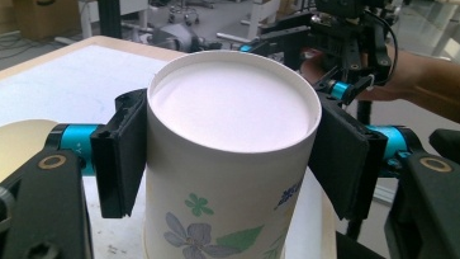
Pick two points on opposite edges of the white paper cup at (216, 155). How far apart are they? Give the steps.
True size: about 4.8 cm
Edge pixels: (148, 153), (309, 158)
Apparent size = sqrt((309 - 148)^2 + (158 - 153)^2) = 161 px
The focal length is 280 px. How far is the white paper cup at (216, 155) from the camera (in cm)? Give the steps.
Depth = focal length * true size / apparent size = 280 * 4.8 / 161 = 8.3 cm
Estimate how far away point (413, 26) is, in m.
3.443
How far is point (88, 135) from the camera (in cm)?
8.0
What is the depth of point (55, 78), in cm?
46.7
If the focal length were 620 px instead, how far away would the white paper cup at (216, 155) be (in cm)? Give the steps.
Depth = focal length * true size / apparent size = 620 * 4.8 / 161 = 18.5 cm
